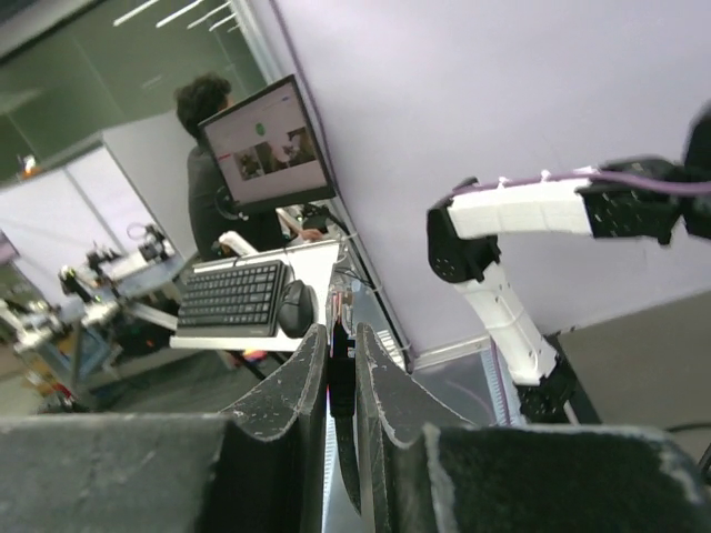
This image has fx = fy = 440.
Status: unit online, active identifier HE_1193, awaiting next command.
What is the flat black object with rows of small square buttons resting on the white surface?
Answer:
A computer keyboard
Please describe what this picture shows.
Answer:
The picture shows a tilted view past dark gripper jaws of a workspace with a monitor, a keyboard and a mouse on a small white surface, a person behind the monitor, and a black and white robotic arm at the right.
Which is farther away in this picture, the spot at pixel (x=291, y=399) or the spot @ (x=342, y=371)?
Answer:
The spot @ (x=342, y=371).
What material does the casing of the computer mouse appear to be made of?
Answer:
Plastic
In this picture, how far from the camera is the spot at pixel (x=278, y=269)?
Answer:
31 in.
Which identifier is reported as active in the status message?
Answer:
HE_1193
